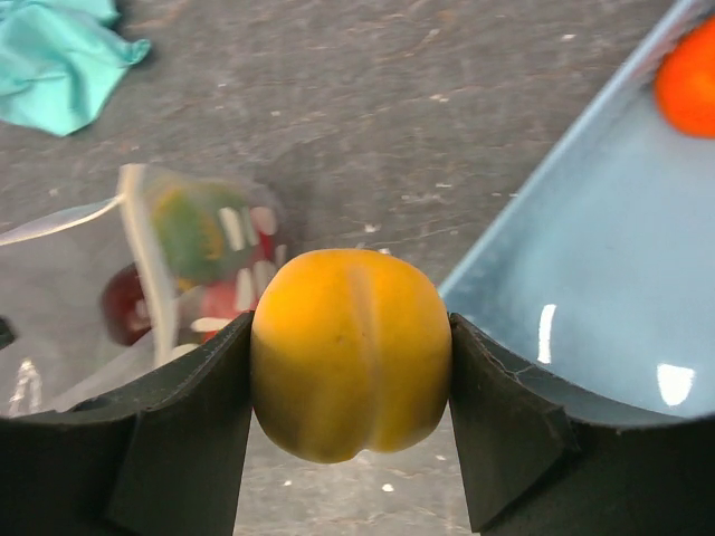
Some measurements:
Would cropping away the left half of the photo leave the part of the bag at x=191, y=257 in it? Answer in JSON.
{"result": "no"}

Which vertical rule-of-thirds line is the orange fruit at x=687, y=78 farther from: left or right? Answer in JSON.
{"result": "left"}

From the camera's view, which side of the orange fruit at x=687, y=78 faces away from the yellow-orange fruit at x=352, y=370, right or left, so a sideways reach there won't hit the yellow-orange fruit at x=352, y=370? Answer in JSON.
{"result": "right"}

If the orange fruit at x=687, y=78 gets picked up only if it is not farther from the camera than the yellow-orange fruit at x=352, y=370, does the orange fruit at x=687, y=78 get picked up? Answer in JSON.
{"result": "no"}

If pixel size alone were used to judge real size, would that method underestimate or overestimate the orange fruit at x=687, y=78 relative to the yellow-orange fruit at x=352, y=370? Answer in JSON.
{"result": "underestimate"}

